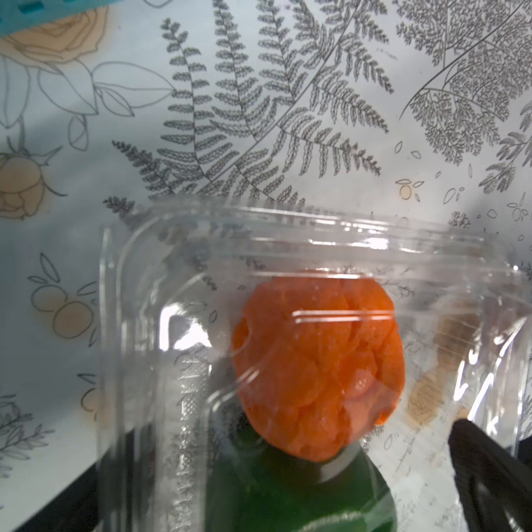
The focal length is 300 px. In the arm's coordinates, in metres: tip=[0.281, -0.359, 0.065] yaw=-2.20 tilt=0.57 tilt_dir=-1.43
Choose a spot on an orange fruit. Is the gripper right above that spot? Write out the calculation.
Orange fruit: pixel (317, 361)
Where the gripper would land: (296, 428)
Offset right in the image ≈ 0.009 m
Offset up in the image ≈ 0.019 m
Image right, in the arm's axes = (cos(yaw), sin(yaw)) = (cos(-2.20), sin(-2.20)) = (-0.589, -0.808)
Image up, in the arm's axes = (-sin(yaw), cos(yaw)) = (0.808, -0.589)
Move = offset right × image right + offset up × image up = 0.009 × (-0.589, -0.808) + 0.019 × (0.808, -0.589) = (0.010, -0.018) m
New position = tip + move = (0.281, -0.359) + (0.010, -0.018) = (0.291, -0.377) m
Length of the move = √(0.010² + (-0.018)²) = 0.021 m
Lined up (within 0.02 m)? 0.021 ≥ 0.02, so no
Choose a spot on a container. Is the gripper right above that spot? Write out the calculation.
Container: pixel (190, 471)
Where the gripper would land: (296, 428)
Offset right in the image ≈ -0.031 m
Offset up in the image ≈ -0.031 m
Image right, in the arm's axes = (cos(yaw), sin(yaw)) = (cos(-2.20), sin(-2.20)) = (-0.589, -0.808)
Image up, in the arm's axes = (-sin(yaw), cos(yaw)) = (0.808, -0.589)
Move = offset right × image right + offset up × image up = -0.031 × (-0.589, -0.808) + (-0.031) × (0.808, -0.589) = (-0.007, 0.043) m
New position = tip + move = (0.281, -0.359) + (-0.007, 0.043) = (0.274, -0.316) m
Length of the move = √((-0.007)² + 0.043²) = 0.044 m
Lined up (within 0.02 m)? 0.044 ≥ 0.02, so no
